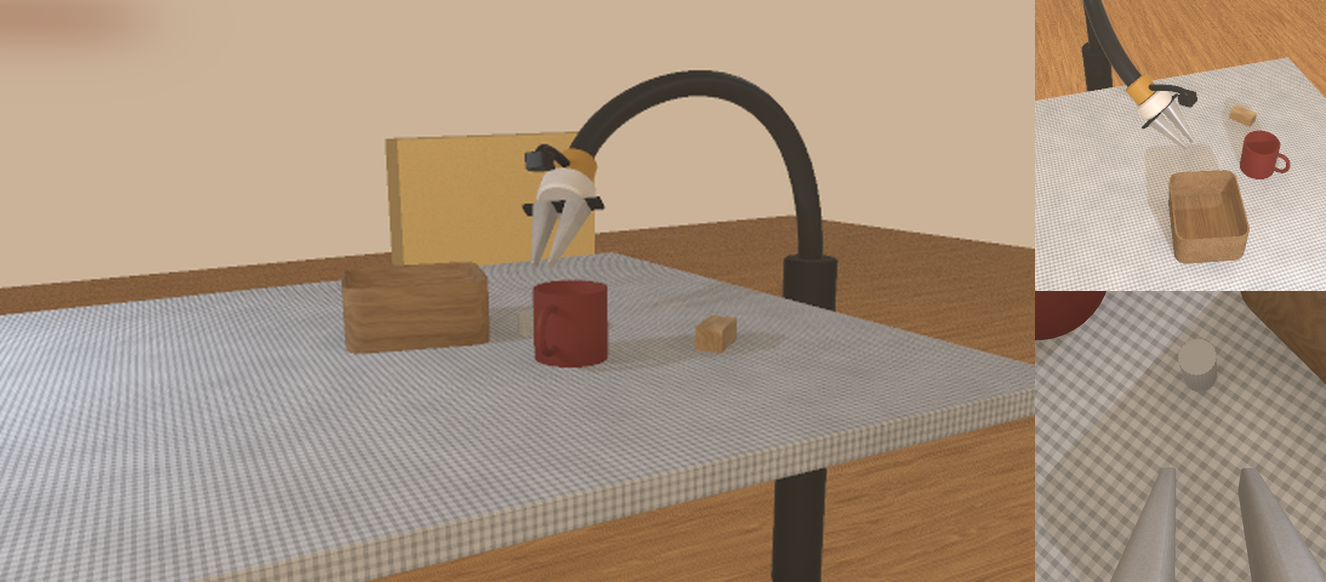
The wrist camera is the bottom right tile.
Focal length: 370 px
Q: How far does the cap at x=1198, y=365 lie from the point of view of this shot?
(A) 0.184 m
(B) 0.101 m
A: A
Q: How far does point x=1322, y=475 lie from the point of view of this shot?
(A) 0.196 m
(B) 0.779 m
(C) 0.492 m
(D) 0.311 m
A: A
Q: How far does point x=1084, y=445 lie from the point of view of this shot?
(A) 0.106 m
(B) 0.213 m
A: B
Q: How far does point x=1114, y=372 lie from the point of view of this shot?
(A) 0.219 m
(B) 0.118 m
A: A
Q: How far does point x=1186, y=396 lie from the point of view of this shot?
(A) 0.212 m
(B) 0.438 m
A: A
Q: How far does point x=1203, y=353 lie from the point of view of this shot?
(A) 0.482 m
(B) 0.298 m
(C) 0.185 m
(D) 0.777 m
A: C
